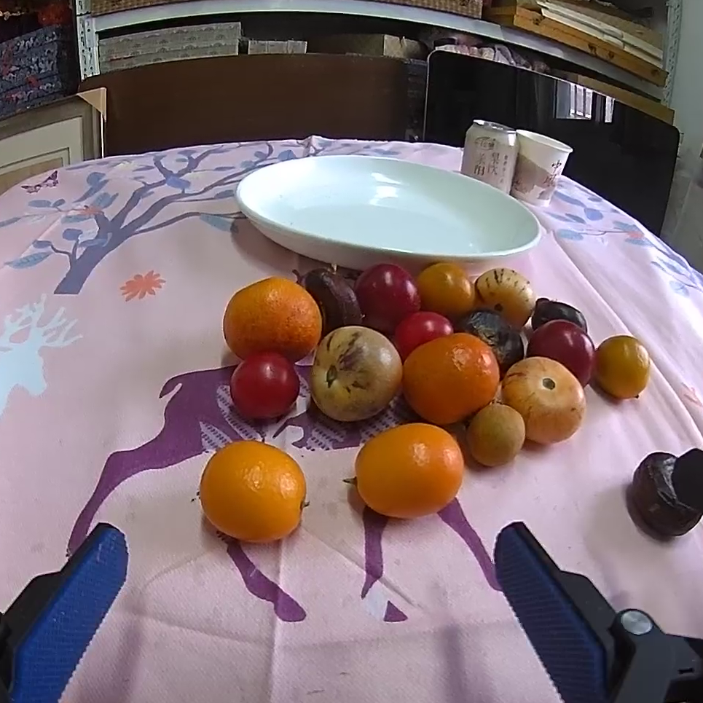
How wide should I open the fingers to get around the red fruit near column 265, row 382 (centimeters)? 3
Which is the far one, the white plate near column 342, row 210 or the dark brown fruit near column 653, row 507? white plate
